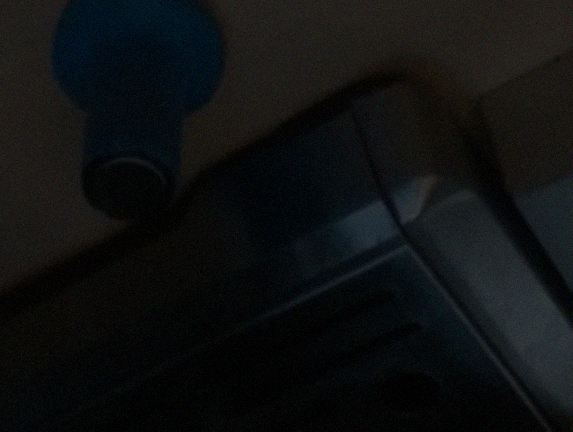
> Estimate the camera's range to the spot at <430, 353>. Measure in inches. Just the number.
14.8
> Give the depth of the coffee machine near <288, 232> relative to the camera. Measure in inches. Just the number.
14.0
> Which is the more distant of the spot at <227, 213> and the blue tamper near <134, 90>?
spot at <227, 213>
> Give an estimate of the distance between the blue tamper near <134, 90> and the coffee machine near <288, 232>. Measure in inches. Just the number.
2.5
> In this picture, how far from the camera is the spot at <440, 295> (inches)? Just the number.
14.2
